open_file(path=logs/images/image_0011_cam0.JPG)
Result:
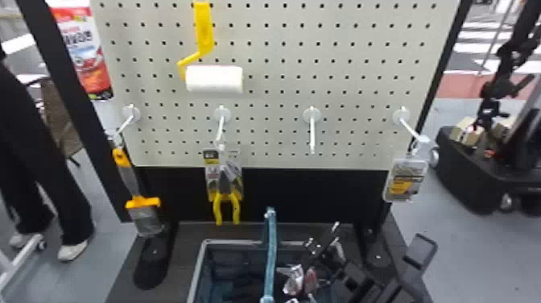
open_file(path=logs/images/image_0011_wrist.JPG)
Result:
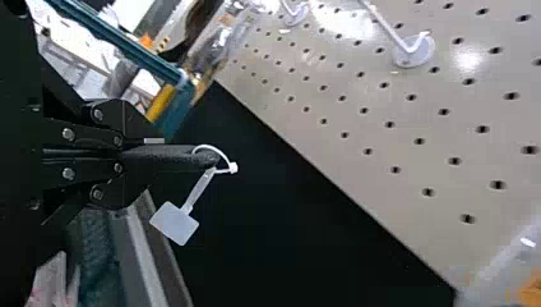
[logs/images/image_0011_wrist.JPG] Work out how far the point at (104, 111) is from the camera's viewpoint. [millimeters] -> 119 mm
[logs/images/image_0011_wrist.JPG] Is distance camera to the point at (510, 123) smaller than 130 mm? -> No
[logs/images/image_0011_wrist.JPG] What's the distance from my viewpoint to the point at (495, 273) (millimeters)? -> 171 mm
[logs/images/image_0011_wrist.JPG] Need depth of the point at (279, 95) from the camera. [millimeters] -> 340 mm
